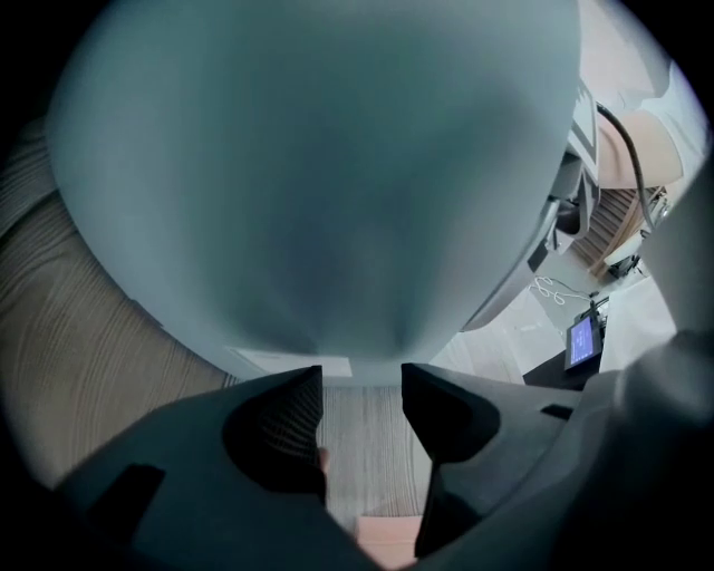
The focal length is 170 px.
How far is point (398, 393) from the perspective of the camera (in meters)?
0.191

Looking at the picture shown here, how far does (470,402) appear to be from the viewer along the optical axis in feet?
0.134

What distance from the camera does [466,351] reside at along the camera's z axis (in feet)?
0.740

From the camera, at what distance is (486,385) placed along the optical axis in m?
0.046

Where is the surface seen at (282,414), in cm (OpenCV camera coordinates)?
(-2.8, 5.0, 5.1)

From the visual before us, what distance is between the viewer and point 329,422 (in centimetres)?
16.8

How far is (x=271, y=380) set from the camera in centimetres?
5.9

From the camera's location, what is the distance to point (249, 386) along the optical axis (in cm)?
5.1

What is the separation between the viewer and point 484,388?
44 mm

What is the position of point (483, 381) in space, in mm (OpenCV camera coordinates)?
(48, 38, 50)

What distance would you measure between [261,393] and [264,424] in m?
0.011

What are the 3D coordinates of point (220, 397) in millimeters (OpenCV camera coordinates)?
(-44, 37, 39)

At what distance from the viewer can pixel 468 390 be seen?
0.150 feet
